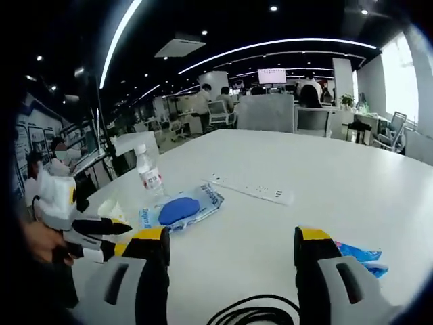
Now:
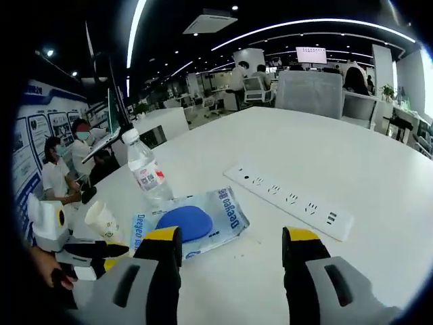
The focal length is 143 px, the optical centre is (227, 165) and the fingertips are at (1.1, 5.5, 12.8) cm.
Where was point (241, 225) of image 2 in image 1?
[219, 201]
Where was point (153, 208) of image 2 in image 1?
[155, 202]
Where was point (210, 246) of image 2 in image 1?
[201, 216]
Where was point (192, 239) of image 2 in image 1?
[188, 216]
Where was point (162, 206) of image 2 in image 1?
[161, 201]
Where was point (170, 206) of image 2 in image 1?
[168, 199]
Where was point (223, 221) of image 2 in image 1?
[207, 201]
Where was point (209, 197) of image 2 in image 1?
[194, 190]
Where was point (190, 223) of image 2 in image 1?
[184, 207]
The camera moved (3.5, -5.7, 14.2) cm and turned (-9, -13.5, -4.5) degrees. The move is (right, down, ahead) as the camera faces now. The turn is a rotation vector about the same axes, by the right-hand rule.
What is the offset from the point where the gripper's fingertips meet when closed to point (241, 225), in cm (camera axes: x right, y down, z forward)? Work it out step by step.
In image 1: (219, 201)
Lens distortion: too large to triangulate
Depth by eye ≈ 20.3 cm
Right of the camera ≈ 2.1 cm
Down from the camera ≈ 9.1 cm
From the fingertips = (right, down, depth) - fingertips = (2.1, 9.1, 20.3) - (1.1, 5.5, 12.8) = (1.0, 3.6, 7.5) cm
Between the fingers? no
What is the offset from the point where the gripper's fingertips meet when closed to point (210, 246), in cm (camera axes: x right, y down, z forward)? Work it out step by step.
In image 1: (201, 216)
Lens distortion: too large to triangulate
Depth by eye ≈ 19.1 cm
Right of the camera ≈ -2.6 cm
Down from the camera ≈ 12.3 cm
From the fingertips = (right, down, depth) - fingertips = (-2.6, 12.3, 19.1) - (1.1, 5.5, 12.8) = (-3.7, 6.8, 6.3) cm
Between the fingers? no
